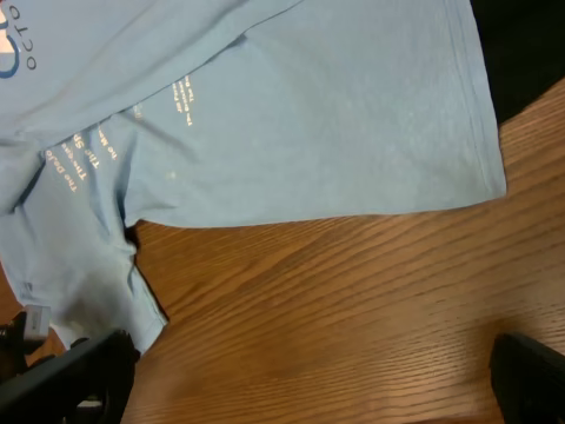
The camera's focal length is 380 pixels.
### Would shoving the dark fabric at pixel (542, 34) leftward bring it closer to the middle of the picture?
yes

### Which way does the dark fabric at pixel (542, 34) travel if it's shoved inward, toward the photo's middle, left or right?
left

